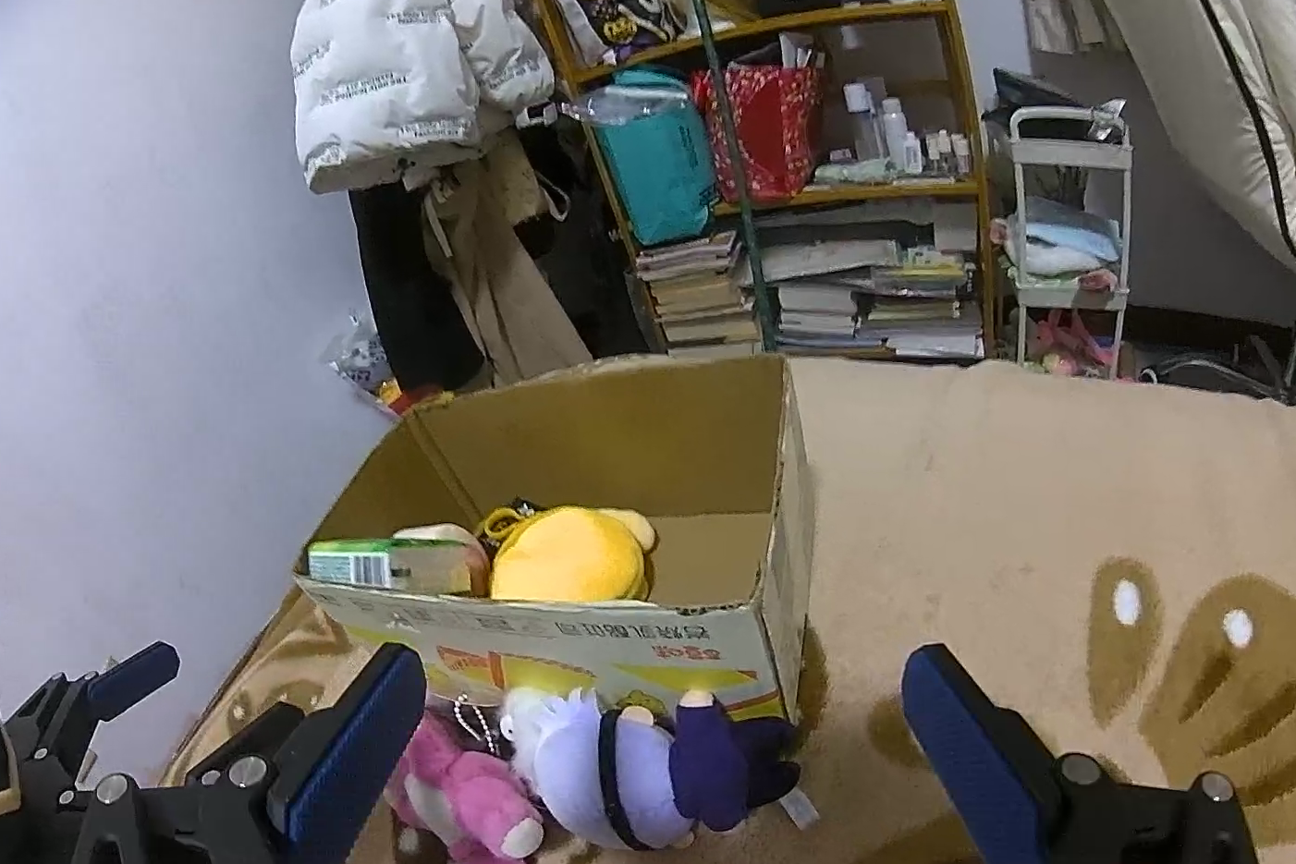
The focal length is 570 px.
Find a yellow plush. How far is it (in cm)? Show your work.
Location: (569, 560)
Edge pixels: (492, 554), (649, 554)
Size in the image = 649 - 492 = 157 px
Physical size: about 8.9 cm
Distance from the camera = focal length * physical size / size in the image = 570 * 8.9 / 157 = 32.3 cm
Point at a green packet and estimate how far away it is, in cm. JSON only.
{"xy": [361, 560], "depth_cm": 24.0}
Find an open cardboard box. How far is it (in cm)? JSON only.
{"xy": [574, 629], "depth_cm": 19.9}
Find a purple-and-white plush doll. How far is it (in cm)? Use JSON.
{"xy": [639, 768], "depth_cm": 19.7}
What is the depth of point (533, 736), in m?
0.224
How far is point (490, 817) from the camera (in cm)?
20.1
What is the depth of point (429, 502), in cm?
36.2
